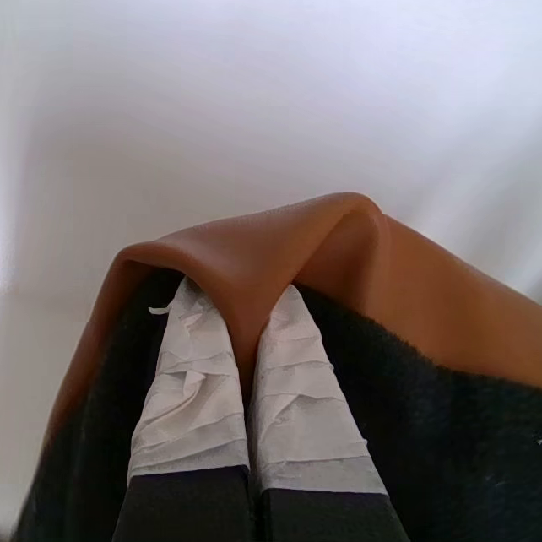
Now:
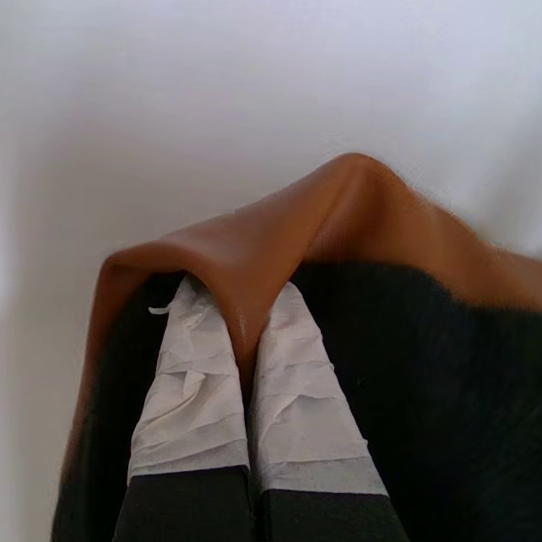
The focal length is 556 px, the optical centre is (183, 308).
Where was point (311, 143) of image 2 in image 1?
[301, 201]
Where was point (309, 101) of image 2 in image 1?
[302, 167]
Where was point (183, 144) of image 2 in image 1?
[190, 192]
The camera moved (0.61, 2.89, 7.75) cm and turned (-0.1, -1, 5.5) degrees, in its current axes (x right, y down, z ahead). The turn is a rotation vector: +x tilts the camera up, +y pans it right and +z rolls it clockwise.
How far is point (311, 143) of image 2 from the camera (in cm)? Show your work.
In image 1: (301, 201)
Lens distortion: small
Without the rotation = (301, 201) rotated by (0.1, 1, -5.5) degrees = (300, 188)
Parallax in y = 188 − 143 = 45 px
Pixels from centre = 188 − 308 = -120 px
Depth = (focal length × move down − pixels from centre × move ahead) / parallax = (556 × 2.89 − (-120) × 7.75) / 45 = (1606.84 − (-930)) / 45 = 2536.84 / 45 = 56.4 cm
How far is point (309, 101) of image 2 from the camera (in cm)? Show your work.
In image 1: (302, 167)
Lens distortion: small
Without the rotation = (302, 167) rotated by (0.1, 1, -5.5) degrees = (298, 154)
Parallax in y = 154 − 101 = 53 px
Pixels from centre = 154 − 308 = -154 px
Depth = (focal length × move down − pixels from centre × move ahead) / parallax = (556 × 2.89 − (-154) × 7.75) / 53 = (1606.84 − (-1193.5)) / 53 = 2800.34 / 53 = 52.8 cm
